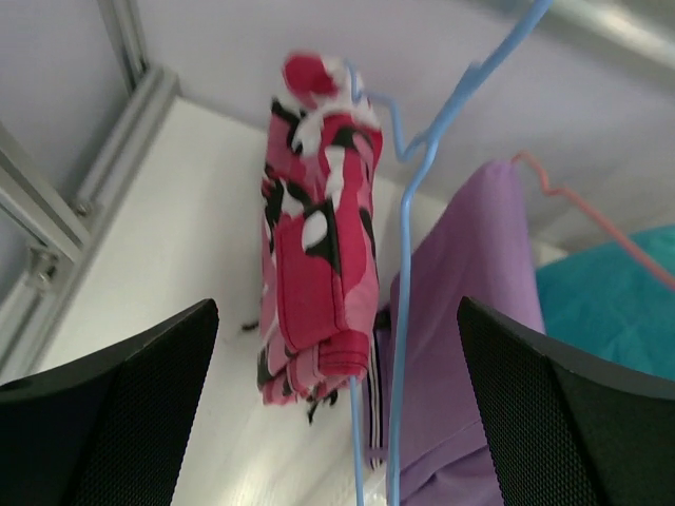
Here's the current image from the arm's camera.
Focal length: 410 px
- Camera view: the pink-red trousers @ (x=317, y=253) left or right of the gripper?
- Hmm, left.
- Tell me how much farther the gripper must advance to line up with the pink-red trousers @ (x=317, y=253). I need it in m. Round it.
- 0.10 meters from the fingertips.
